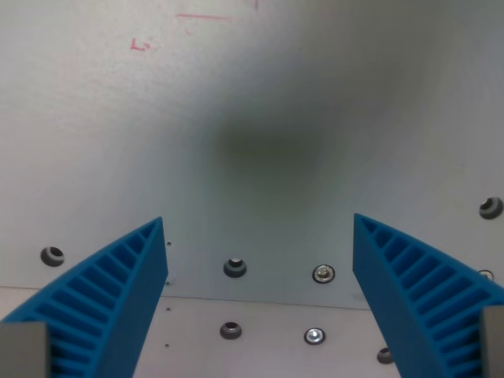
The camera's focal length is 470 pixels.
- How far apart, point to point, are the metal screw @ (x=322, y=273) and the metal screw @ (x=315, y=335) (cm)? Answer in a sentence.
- The Euclidean distance from the metal screw @ (x=322, y=273) to the metal screw @ (x=315, y=335) measures 5.9 centimeters.
